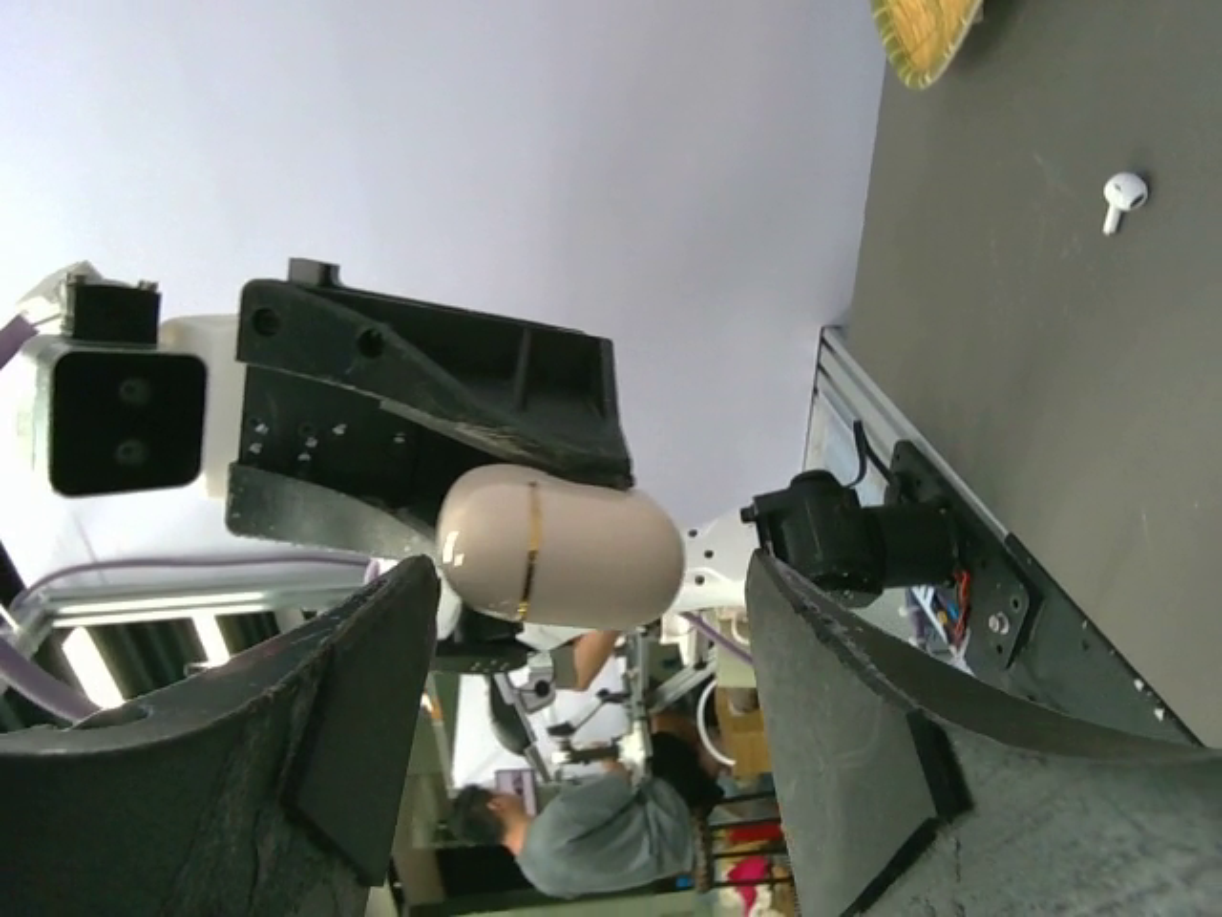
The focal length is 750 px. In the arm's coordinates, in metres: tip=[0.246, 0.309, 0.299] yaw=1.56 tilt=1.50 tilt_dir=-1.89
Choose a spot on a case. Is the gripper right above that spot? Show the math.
Case: pixel (558, 543)
Going straight down, the gripper lands: right of the image
Offset right in the image ≈ 0.016 m, after correcting for the viewing angle (in raw pixels, the point is left of the landing spot)
Offset up in the image ≈ 0.018 m
Image right, in the arm's axes = (cos(yaw), sin(yaw)) = (cos(1.56), sin(1.56)) = (0.011, 1.000)
Image up, in the arm's axes = (-sin(yaw), cos(yaw)) = (-1.000, 0.011)
Move = offset right × image right + offset up × image up = 0.016 × (0.011, 1.000) + 0.018 × (-1.000, 0.011) = (-0.018, 0.016) m
Target = tip + move = (0.246, 0.309) + (-0.018, 0.016) = (0.228, 0.325) m
Distance to move = √((-0.018)² + 0.016²) = 0.024 m
Lined up (within 0.02 m)? 0.024 ≥ 0.02, so no
